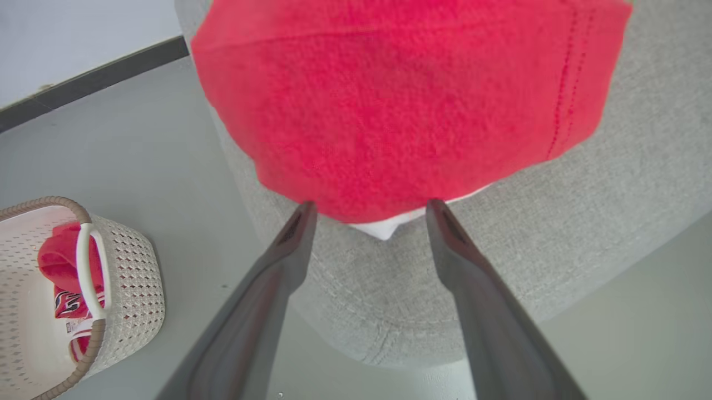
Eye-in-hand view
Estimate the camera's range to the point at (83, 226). Approximately 26.7 cm.
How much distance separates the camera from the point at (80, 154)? Approximately 45.4 cm.
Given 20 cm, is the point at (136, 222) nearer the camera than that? No.
